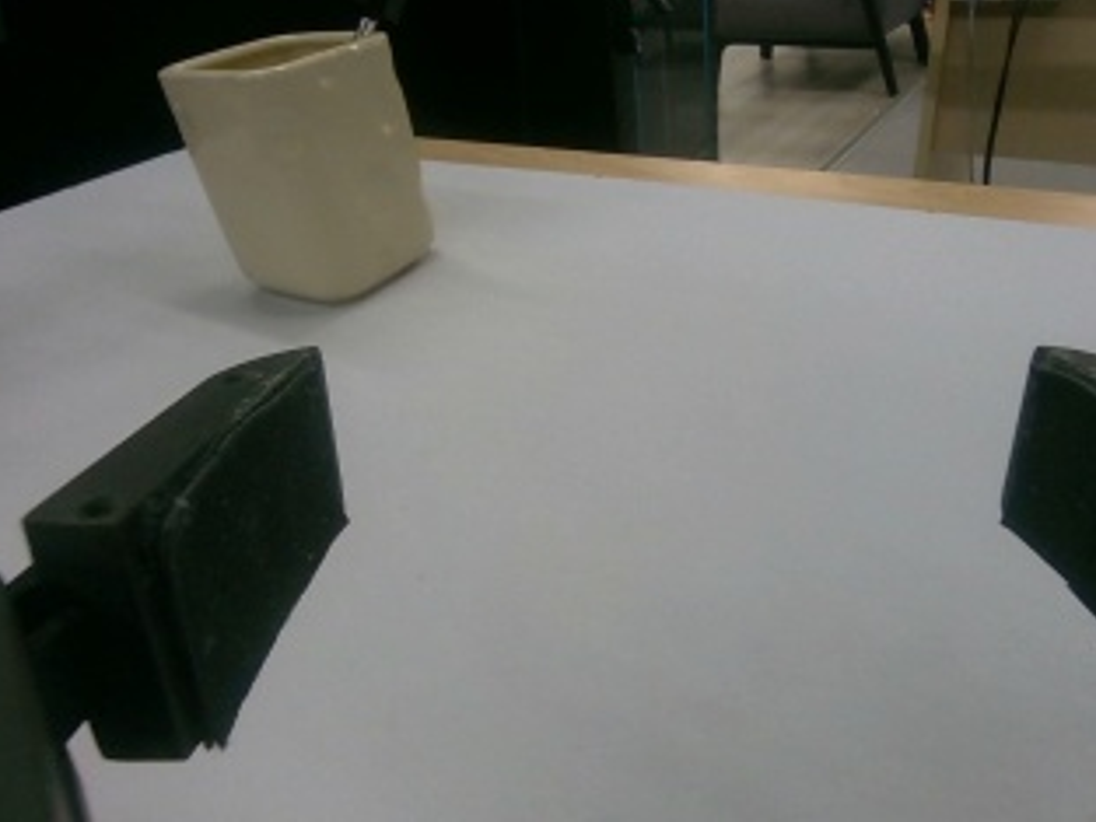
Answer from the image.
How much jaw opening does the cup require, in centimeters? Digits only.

9.8

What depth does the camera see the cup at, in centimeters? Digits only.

32.4

